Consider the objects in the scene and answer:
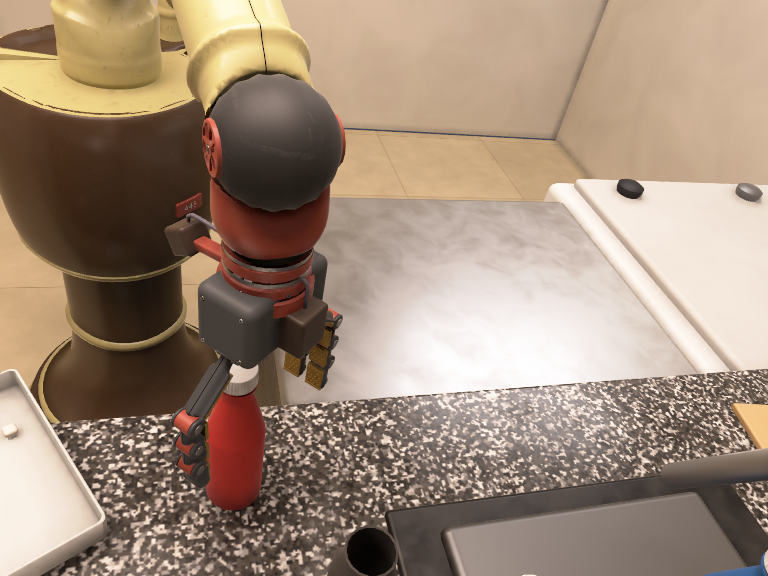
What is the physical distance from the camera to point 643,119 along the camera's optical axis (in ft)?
9.680

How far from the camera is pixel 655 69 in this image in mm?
2867

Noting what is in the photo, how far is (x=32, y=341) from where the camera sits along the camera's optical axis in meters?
1.857

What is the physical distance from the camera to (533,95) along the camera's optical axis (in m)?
3.460

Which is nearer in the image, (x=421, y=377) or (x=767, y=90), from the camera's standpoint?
(x=421, y=377)

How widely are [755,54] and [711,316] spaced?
1825 millimetres

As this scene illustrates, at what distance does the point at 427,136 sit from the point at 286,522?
118.57 inches

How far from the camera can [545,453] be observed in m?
0.735

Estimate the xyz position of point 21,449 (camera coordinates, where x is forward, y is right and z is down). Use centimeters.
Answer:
(62.0, -36.2, 16.1)

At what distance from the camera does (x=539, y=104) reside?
11.507 ft

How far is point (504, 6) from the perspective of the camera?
309.0cm

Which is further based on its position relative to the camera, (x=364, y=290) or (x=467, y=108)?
(x=467, y=108)

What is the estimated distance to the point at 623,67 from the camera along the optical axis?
3079 mm

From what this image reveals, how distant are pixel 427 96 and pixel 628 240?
2320 mm

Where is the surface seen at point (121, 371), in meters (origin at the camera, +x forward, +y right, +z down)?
(1.374, -0.580, 0.184)

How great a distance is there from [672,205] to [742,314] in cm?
35.1

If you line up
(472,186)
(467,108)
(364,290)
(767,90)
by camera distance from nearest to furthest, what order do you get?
(364,290)
(767,90)
(472,186)
(467,108)

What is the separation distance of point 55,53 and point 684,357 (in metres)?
1.169

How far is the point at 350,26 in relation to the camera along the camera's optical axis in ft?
9.768

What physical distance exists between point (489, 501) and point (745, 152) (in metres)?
2.295

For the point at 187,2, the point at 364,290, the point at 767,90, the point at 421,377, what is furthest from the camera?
the point at 767,90

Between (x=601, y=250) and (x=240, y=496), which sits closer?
(x=240, y=496)

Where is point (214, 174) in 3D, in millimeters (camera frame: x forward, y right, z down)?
(364, -99, -67)
